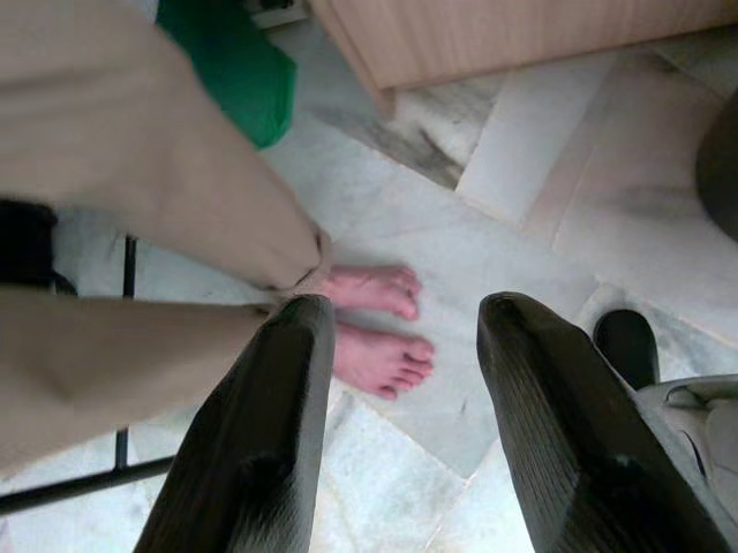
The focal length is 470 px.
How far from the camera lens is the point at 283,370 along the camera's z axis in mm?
69

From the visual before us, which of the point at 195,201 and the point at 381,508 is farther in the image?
the point at 381,508

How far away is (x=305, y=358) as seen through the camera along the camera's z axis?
2.84 inches

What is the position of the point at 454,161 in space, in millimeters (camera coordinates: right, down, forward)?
(119, -173, 677)

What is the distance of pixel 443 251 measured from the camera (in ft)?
2.18

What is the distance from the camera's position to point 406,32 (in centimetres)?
50.6

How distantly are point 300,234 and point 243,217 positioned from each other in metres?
0.10

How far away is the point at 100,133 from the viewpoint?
243mm

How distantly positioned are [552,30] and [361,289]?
38.2cm

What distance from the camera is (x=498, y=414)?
3.71 inches

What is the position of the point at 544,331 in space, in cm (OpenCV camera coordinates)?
(2.8, 0.8, 7.6)

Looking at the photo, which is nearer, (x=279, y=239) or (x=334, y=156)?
(x=279, y=239)

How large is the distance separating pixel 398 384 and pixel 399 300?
11.8 cm

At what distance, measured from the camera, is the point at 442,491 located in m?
0.62

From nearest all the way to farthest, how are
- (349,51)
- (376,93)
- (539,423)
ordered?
(539,423), (349,51), (376,93)

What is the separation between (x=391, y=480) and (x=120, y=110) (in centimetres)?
56.5

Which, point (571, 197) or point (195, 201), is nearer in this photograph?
point (195, 201)

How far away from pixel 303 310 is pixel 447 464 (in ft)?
1.96

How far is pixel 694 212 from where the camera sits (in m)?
0.57

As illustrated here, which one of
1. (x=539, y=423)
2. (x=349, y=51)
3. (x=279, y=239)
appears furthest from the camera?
(x=349, y=51)

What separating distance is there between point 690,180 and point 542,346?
64.3 cm

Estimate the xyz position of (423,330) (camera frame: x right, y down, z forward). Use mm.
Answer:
(71, 70, 658)

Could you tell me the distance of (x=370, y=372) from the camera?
642 millimetres
